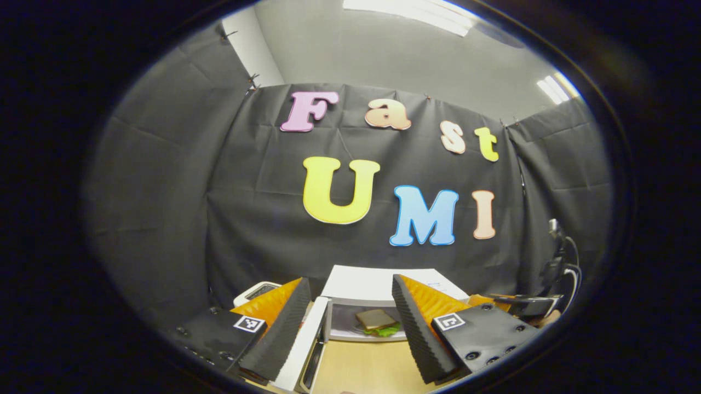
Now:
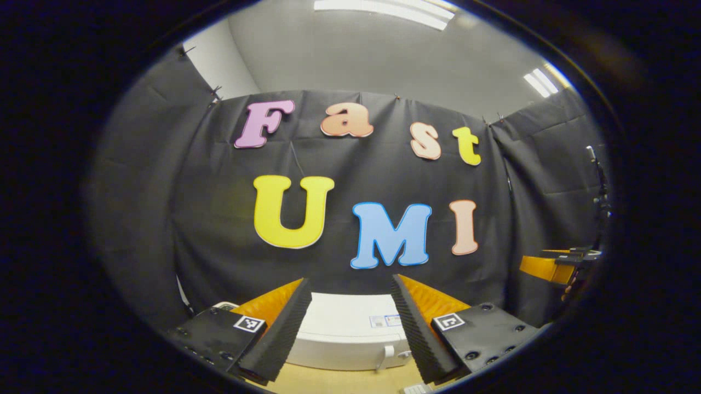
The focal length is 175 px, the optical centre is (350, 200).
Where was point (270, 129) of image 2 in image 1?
[317, 116]
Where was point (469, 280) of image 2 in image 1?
[487, 264]
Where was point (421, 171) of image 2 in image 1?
[450, 162]
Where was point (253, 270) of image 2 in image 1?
[296, 244]
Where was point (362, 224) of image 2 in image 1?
[402, 204]
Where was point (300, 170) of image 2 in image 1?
[348, 154]
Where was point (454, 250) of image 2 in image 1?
[476, 235]
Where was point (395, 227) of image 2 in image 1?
[429, 209]
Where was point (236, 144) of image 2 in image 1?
[283, 128]
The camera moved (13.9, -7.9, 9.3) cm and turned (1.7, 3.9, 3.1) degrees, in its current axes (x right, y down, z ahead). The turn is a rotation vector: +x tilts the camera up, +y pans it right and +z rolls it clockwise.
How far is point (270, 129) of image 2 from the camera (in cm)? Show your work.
Same point in image 1: (317, 116)
Lens distortion: too large to triangulate
Estimated depth: about 78.2 cm
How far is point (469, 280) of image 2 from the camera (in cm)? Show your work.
Same point in image 1: (487, 264)
Lens distortion: too large to triangulate
Estimated depth: about 66.3 cm
